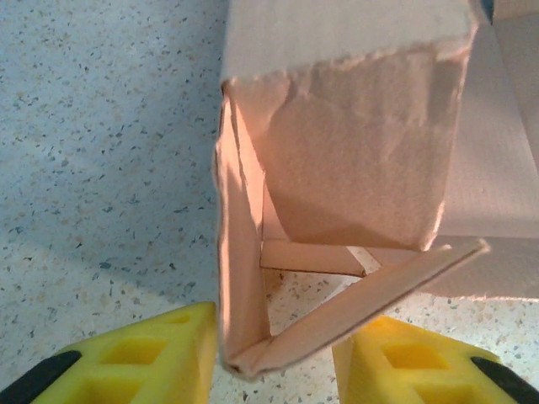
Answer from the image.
Sideways and up-down adjustment to point the claw at the cardboard box at (x=341, y=93) in cm? Round it. Tell me briefly. Answer: That's 1 cm to the right and 6 cm up.
Compute the depth of the cardboard box at (x=341, y=93) in camera coordinates. Measure in cm. Round it. Tell me briefly. Answer: Depth: 6 cm.
